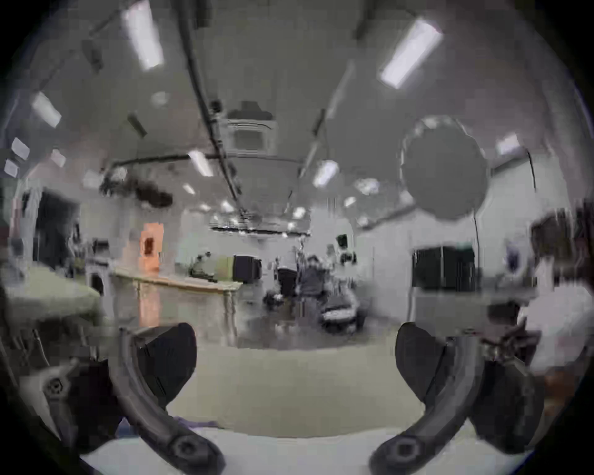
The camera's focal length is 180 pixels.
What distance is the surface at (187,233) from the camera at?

The surface at (187,233) sits about 614.3 centimetres away.

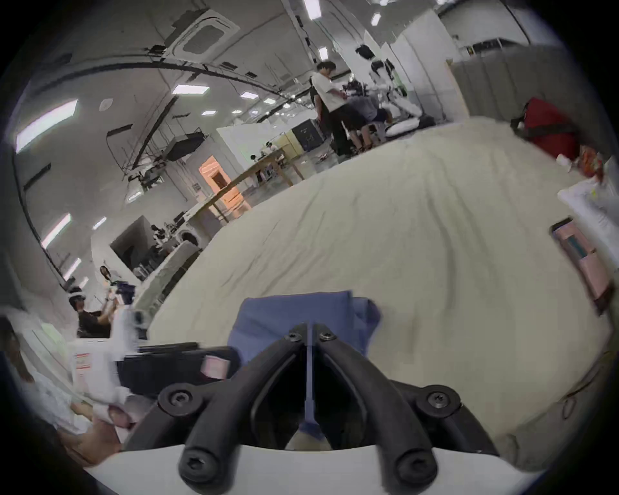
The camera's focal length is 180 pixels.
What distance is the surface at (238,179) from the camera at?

The surface at (238,179) sits about 191.8 centimetres away.

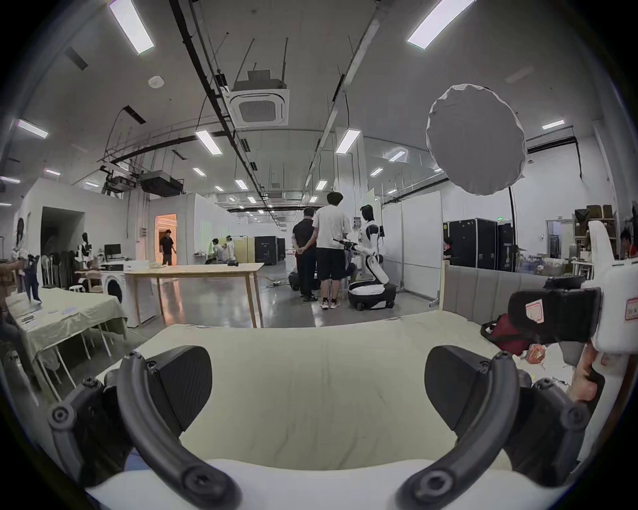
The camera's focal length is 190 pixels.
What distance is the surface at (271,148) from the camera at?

The surface at (271,148) sits about 674.4 centimetres away.

